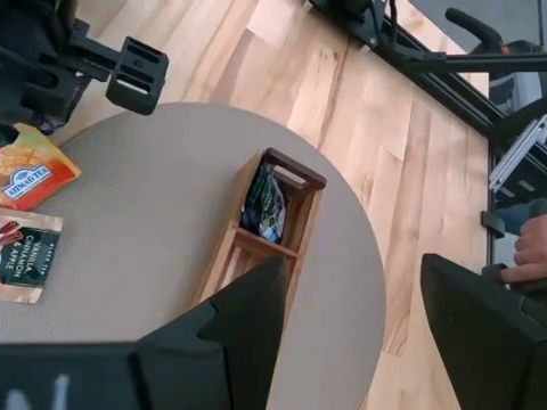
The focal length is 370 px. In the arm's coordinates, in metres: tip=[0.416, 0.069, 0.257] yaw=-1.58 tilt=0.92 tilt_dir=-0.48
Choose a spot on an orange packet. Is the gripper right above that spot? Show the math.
Orange packet: pixel (26, 167)
Where the gripper would land: (178, 342)
Offset right in the image ≈ -0.139 m
Offset up in the image ≈ 0.123 m
Image right, in the arm's axes = (cos(yaw), sin(yaw)) = (cos(-1.58), sin(-1.58)) = (-0.009, -1.000)
Image up, in the arm's axes = (-sin(yaw), cos(yaw)) = (1.000, -0.009)
Move = offset right · image right + offset up · image up = -0.139 · (-0.009, -1.000) + 0.123 · (1.000, -0.009) = (0.124, 0.138) m
New position = tip + move = (0.416, 0.069) + (0.124, 0.138) = (0.540, 0.207) m
Distance to move = √(0.124² + 0.138²) = 0.186 m
Lined up (within 0.02 m)? 0.186 ≥ 0.02, so no
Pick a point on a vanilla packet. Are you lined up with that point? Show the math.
Vanilla packet: pixel (0, 253)
Where the gripper would land: (178, 342)
Offset right in the image ≈ -0.136 m
Offset up in the image ≈ 0.054 m
Image right, in the arm's axes = (cos(yaw), sin(yaw)) = (cos(-1.58), sin(-1.58)) = (-0.009, -1.000)
Image up, in the arm's axes = (-sin(yaw), cos(yaw)) = (1.000, -0.009)
Move = offset right · image right + offset up · image up = -0.136 · (-0.009, -1.000) + 0.054 · (1.000, -0.009) = (0.055, 0.136) m
New position = tip + move = (0.416, 0.069) + (0.055, 0.136) = (0.471, 0.205) m
Distance to move = √(0.055² + 0.136²) = 0.147 m
Lined up (within 0.02 m)? 0.147 ≥ 0.02, so no
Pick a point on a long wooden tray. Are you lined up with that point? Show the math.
Long wooden tray: pixel (262, 246)
Where the gripper would land: (178, 342)
Offset right in the image ≈ 0.055 m
Offset up in the image ≈ 0.086 m
Image right, in the arm's axes = (cos(yaw), sin(yaw)) = (cos(-1.58), sin(-1.58)) = (-0.009, -1.000)
Image up, in the arm's axes = (-sin(yaw), cos(yaw)) = (1.000, -0.009)
Move = offset right · image right + offset up · image up = 0.055 · (-0.009, -1.000) + 0.086 · (1.000, -0.009) = (0.086, -0.056) m
New position = tip + move = (0.416, 0.069) + (0.086, -0.056) = (0.502, 0.013) m
Distance to move = √(0.086² + (-0.056)²) = 0.103 m
Lined up (within 0.02 m)? 0.103 ≥ 0.02, so no
